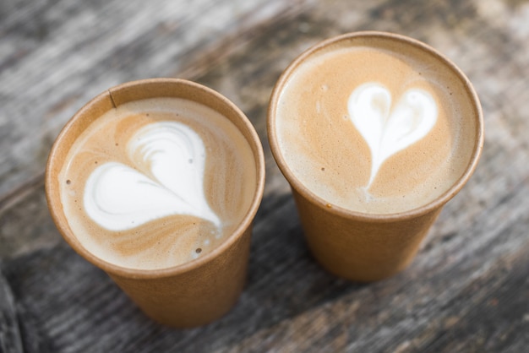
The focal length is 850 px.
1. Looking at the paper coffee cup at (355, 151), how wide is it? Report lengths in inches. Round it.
3
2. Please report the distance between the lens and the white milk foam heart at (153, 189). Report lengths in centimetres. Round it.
32
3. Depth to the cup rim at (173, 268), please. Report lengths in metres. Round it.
0.29
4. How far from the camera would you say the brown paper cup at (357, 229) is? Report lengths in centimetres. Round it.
32
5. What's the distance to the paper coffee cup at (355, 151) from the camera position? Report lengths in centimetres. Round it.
33
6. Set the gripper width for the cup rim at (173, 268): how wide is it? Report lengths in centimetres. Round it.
8
